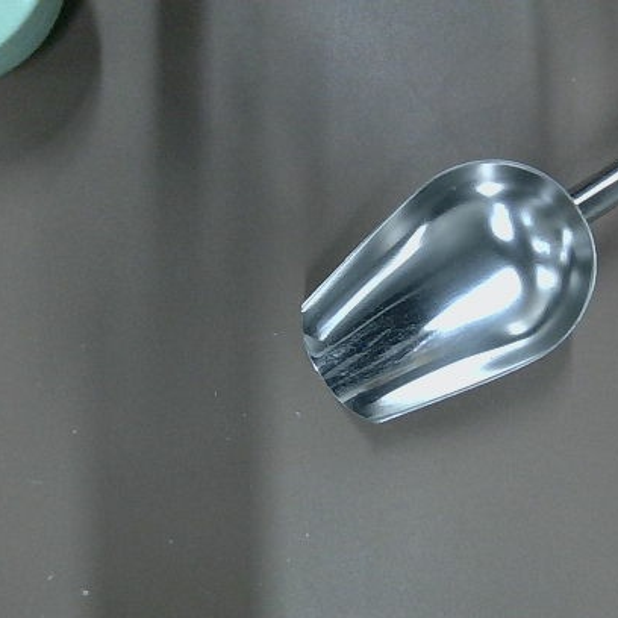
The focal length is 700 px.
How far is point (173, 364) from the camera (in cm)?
36.0
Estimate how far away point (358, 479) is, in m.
0.362
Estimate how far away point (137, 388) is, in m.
0.360
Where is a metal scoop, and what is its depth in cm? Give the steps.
Pixel: (471, 280)
Endpoints: (474, 163), (591, 290)
Span in pixels = √((591 - 474)² + (290 - 163)²) = 173 px
Physical span ≈ 8.1 cm
Distance = focal length · physical span / span in pixels = 700 · 8.1 / 173 = 32.8 cm
